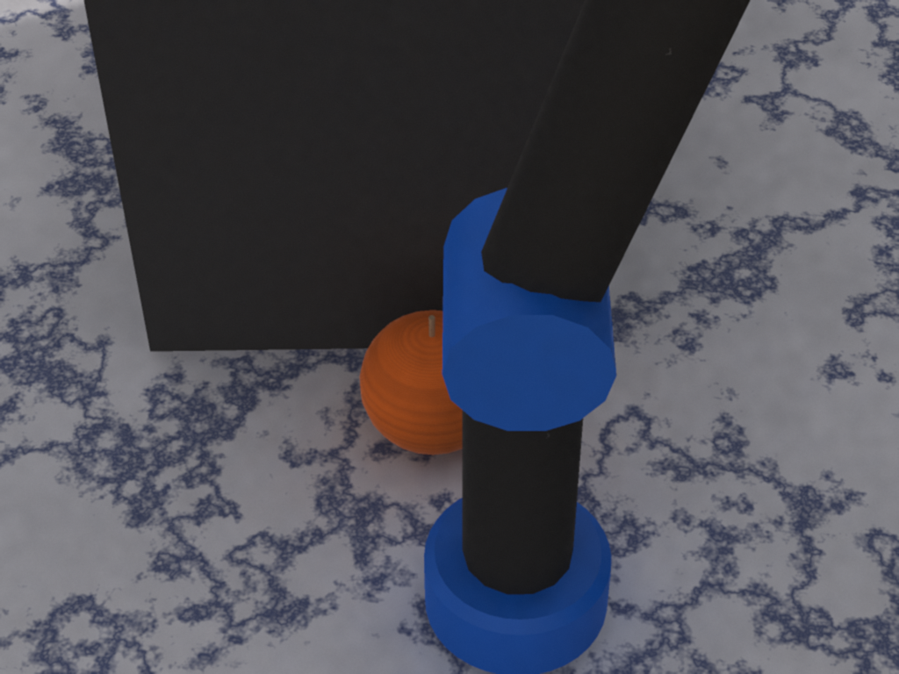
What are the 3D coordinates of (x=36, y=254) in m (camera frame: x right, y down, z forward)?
(-0.196, -0.039, 0.813)

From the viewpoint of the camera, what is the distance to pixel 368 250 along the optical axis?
72.6 cm

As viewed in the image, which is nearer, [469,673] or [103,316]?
[469,673]

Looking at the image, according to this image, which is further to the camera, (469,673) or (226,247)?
(226,247)

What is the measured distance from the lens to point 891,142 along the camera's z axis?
2.847 feet

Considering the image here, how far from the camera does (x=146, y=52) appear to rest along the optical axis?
65.1cm

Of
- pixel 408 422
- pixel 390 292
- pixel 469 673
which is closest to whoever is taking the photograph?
pixel 469 673

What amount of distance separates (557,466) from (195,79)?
21.1 centimetres

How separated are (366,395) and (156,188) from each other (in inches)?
4.74

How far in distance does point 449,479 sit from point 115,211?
234 millimetres

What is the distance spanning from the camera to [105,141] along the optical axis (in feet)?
2.859

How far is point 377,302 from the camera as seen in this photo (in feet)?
2.455

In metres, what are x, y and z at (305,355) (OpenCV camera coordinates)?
(-0.064, 0.008, 0.766)

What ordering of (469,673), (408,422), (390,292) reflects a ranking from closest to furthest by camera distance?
1. (469,673)
2. (408,422)
3. (390,292)

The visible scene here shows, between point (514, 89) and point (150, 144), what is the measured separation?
0.147 metres

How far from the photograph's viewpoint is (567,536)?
0.623 metres

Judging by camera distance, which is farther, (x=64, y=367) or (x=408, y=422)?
(x=64, y=367)

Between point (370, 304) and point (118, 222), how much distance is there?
0.155 meters

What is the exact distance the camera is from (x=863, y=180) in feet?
2.780

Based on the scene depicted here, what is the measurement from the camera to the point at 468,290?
1.751 ft

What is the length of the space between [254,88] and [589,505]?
217 mm

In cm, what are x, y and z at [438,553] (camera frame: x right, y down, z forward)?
(-0.4, 8.1, 64.6)

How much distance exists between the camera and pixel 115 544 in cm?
69.3
